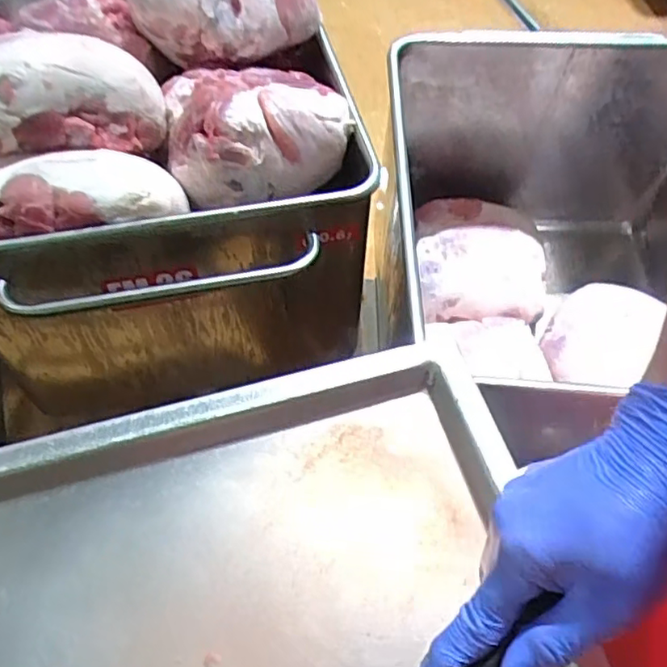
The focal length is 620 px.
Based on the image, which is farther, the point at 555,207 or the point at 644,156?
the point at 555,207

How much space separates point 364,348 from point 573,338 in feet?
1.365

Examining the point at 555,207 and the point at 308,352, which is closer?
the point at 308,352

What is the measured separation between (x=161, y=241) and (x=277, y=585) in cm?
53.1

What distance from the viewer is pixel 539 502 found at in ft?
1.020

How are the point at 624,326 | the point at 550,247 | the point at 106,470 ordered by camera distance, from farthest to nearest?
the point at 550,247 > the point at 624,326 > the point at 106,470

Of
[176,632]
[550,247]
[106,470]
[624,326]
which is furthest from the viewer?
[550,247]

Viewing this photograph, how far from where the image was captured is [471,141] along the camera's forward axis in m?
1.273

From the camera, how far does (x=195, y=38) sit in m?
0.967

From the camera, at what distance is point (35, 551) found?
1.668ft

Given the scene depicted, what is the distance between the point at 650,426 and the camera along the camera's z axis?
1.004ft

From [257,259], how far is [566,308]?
2.139ft

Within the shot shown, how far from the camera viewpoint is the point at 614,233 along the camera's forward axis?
144.0 cm

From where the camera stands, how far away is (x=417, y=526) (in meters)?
0.528

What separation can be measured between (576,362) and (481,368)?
0.198 metres

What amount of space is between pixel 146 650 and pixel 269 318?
69.3 cm

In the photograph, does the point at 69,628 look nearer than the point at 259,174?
Yes

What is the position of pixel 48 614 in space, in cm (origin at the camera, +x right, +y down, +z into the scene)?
(-22.3, 22.0, 48.7)

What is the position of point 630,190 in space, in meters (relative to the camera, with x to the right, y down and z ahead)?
(0.637, -0.308, 1.336)

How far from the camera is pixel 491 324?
119.9cm

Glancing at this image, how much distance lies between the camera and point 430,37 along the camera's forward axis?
3.450 feet

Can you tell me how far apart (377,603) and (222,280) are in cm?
47.2

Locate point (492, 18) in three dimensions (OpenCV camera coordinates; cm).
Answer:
(58.7, -116.0, 228.8)
